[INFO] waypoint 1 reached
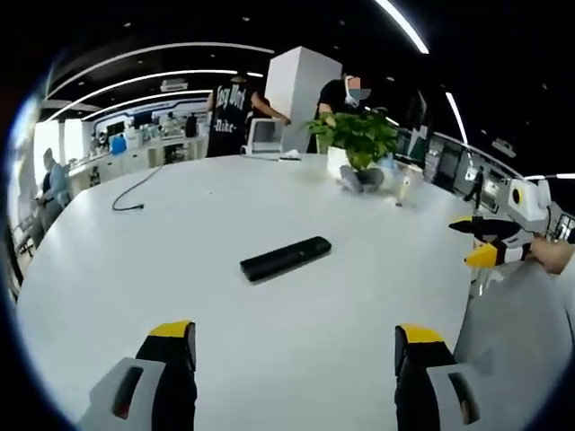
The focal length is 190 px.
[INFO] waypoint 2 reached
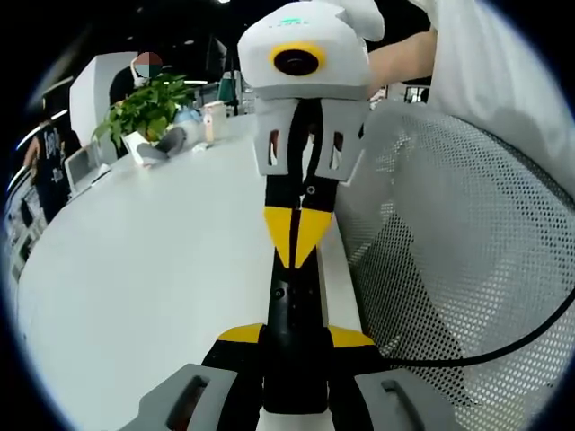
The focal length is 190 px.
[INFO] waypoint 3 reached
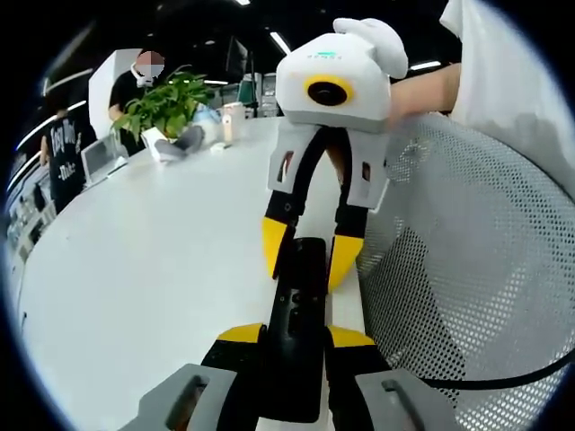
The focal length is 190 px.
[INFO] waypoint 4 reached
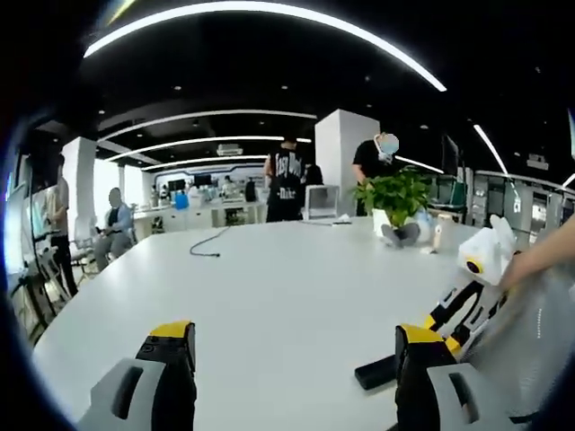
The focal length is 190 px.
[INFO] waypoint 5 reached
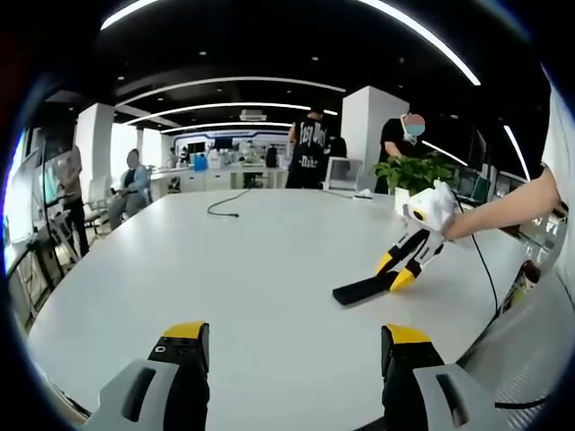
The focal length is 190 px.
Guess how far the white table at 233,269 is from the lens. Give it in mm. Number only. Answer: 340
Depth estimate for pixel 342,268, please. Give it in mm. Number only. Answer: 368
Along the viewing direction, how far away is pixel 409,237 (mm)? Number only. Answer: 309
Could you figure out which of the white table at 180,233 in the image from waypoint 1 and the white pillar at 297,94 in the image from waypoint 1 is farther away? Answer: white pillar
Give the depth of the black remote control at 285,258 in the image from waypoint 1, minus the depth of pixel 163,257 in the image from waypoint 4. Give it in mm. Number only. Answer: -300
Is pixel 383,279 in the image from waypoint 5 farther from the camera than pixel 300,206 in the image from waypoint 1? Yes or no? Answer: No.
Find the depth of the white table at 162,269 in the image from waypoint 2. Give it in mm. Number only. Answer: 162
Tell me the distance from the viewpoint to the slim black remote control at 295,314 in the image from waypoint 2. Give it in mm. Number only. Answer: 120
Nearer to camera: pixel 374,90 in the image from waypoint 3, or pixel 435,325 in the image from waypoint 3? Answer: pixel 374,90 in the image from waypoint 3
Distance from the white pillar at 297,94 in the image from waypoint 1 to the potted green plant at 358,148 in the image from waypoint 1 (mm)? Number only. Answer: 2647
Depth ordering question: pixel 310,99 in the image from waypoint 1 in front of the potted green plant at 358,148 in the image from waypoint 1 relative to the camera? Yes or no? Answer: No.
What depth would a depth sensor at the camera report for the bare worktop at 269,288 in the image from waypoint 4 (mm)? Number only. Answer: 413
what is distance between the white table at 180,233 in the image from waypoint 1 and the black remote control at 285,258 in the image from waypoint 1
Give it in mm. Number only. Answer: 208
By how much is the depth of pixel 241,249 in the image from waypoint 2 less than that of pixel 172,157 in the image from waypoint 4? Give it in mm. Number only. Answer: 4598
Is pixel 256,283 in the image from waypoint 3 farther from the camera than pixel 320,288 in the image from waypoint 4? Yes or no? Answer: No.
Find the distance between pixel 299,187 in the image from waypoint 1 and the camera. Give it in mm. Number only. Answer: 588
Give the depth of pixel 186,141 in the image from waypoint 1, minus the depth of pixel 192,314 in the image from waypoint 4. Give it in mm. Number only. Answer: 1954
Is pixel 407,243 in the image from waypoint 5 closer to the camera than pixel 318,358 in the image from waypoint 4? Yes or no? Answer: No.
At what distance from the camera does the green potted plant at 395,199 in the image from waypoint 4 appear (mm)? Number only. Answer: 712
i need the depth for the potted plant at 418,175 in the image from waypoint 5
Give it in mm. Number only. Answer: 622
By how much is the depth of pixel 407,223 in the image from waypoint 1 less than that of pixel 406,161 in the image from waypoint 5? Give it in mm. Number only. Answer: 194
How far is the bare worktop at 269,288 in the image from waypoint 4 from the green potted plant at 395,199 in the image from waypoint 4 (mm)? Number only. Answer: 615
